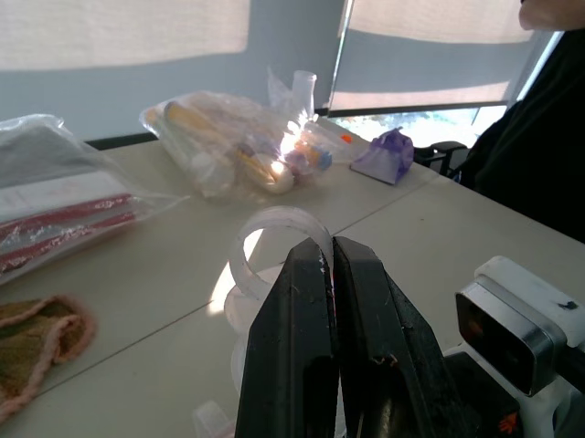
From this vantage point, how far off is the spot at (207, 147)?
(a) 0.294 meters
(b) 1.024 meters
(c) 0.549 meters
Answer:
c
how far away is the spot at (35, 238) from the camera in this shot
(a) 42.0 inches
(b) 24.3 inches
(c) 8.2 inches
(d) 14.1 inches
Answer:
d
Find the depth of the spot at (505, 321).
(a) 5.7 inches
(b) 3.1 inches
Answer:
a
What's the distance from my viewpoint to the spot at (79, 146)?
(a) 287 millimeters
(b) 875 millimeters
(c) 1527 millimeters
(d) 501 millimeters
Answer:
d
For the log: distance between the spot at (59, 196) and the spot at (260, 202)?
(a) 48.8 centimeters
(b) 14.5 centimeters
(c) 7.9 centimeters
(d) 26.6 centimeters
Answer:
d
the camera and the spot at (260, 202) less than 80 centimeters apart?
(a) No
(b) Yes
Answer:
b
